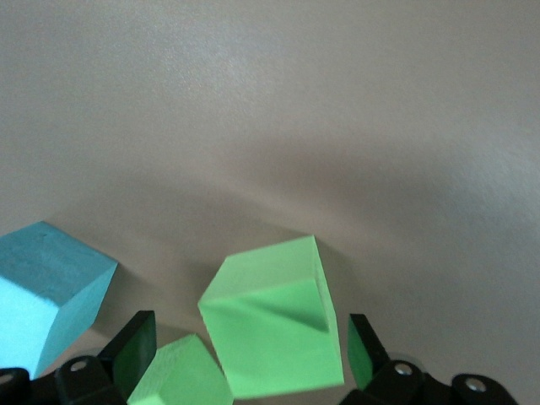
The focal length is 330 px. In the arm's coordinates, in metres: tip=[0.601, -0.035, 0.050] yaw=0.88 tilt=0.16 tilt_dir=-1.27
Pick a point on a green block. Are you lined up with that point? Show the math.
Green block: pixel (267, 308)
Where the gripper would land: (252, 329)
Gap right in the image ≈ 0.008 m
Gap up in the image ≈ 0.013 m
Image right, in the arm's axes = (cos(yaw), sin(yaw)) = (cos(0.88), sin(0.88)) = (0.637, 0.771)
Image up, in the arm's axes = (-sin(yaw), cos(yaw)) = (-0.771, 0.637)
Move = gap right × image right + gap up × image up = 0.008 × (0.637, 0.771) + 0.013 × (-0.771, 0.637) = (-0.005, 0.014) m
Target = tip + move = (0.601, -0.035) + (-0.005, 0.014) = (0.596, -0.021) m
Length of the move = √((-0.005)² + 0.014²) = 0.015 m
Lined up (within 0.02 m)? 0.015 < 0.02, so yes
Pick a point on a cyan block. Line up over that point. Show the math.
Cyan block: pixel (55, 278)
Where the gripper would land: (252, 329)
Gap right in the image ≈ -0.119 m
Gap up in the image ≈ 0.015 m
Image right, in the arm's axes = (cos(yaw), sin(yaw)) = (cos(0.88), sin(0.88)) = (0.637, 0.771)
Image up, in the arm's axes = (-sin(yaw), cos(yaw)) = (-0.771, 0.637)
Move = gap right × image right + gap up × image up = -0.119 × (0.637, 0.771) + 0.015 × (-0.771, 0.637) = (-0.087, -0.082) m
Target = tip + move = (0.601, -0.035) + (-0.087, -0.082) = (0.514, -0.117) m
Length of the move = √((-0.087)² + (-0.082)²) = 0.120 m
Lined up before moving (within 0.02 m)? 0.120 ≥ 0.02, so no
